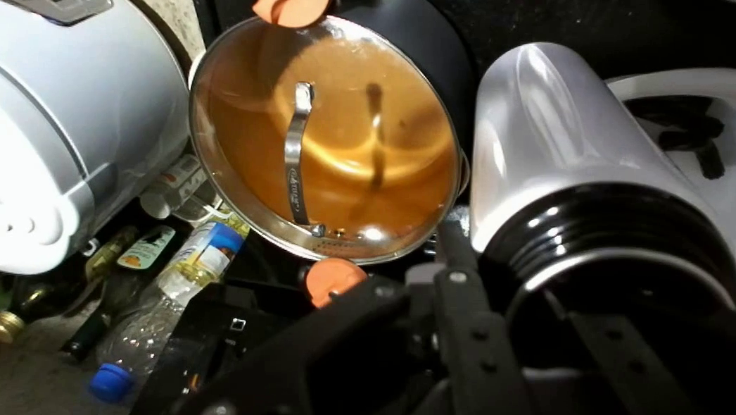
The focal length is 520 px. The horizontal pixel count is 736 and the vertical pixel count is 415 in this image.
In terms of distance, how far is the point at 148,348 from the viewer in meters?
0.614

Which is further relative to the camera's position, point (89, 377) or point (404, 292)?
point (89, 377)

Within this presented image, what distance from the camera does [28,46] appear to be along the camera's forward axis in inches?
18.00

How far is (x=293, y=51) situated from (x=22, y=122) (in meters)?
0.235

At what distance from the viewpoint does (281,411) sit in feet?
0.287

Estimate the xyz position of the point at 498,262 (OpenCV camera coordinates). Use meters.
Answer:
(0.036, 0.015, 0.142)

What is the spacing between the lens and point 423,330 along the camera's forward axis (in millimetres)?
121

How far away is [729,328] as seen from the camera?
0.105 metres

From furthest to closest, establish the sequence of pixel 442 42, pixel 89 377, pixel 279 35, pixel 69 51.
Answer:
pixel 89 377, pixel 69 51, pixel 279 35, pixel 442 42

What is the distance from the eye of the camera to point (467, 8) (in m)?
0.452

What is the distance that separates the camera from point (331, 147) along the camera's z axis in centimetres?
56.6

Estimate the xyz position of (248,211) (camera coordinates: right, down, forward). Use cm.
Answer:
(-11.1, 0.4, 48.0)

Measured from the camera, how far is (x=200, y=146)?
1.469ft

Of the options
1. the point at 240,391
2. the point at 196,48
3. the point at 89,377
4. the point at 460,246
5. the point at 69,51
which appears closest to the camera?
the point at 240,391

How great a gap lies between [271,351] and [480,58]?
1.404ft

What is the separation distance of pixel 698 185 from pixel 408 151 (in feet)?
0.920

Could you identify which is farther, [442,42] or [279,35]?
[279,35]

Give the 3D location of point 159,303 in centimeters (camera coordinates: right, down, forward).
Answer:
(-26.5, 12.2, 66.7)

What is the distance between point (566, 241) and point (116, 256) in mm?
729

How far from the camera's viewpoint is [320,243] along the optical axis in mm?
490

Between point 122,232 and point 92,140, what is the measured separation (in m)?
0.297

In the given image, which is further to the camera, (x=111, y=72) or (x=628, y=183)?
(x=111, y=72)

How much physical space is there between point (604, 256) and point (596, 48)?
38.2cm
